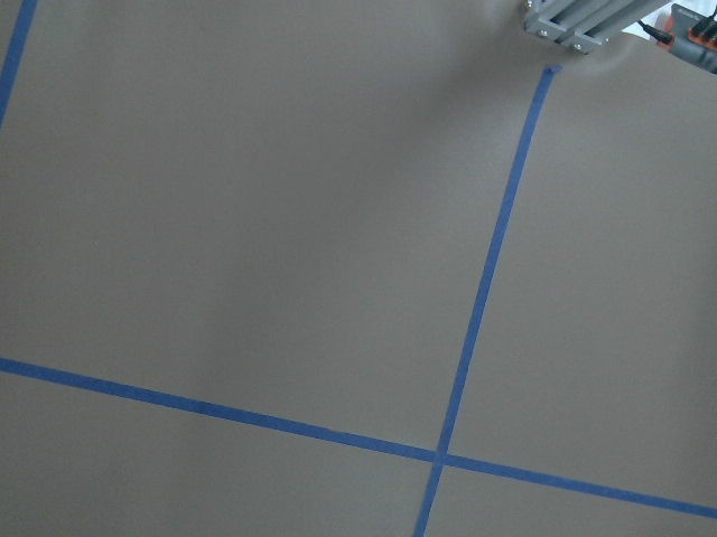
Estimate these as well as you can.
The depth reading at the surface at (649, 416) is 48.1 cm.
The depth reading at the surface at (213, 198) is 40.3 cm.
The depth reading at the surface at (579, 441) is 46.9 cm.
